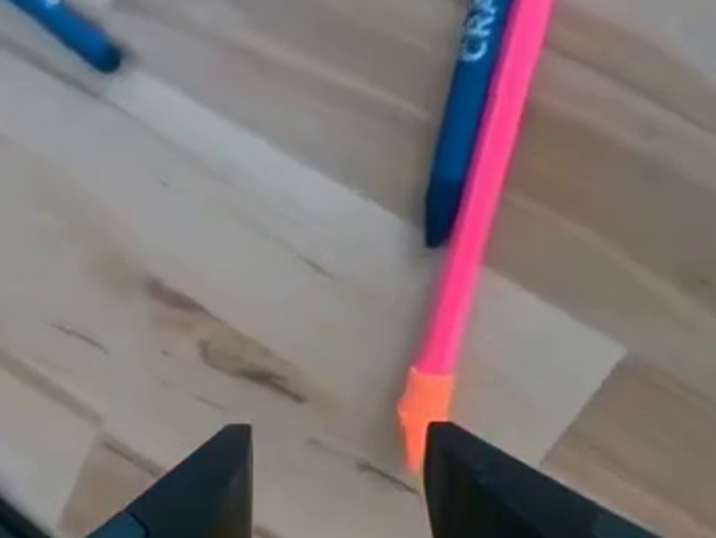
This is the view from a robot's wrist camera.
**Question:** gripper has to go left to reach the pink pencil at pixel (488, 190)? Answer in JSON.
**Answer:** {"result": false}

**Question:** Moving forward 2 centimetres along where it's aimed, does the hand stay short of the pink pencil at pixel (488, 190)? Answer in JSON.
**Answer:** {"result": true}

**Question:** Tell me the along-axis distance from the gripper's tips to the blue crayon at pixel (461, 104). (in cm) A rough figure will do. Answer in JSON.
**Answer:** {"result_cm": 5}

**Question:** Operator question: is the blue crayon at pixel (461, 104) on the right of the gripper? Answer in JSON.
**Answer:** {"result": true}

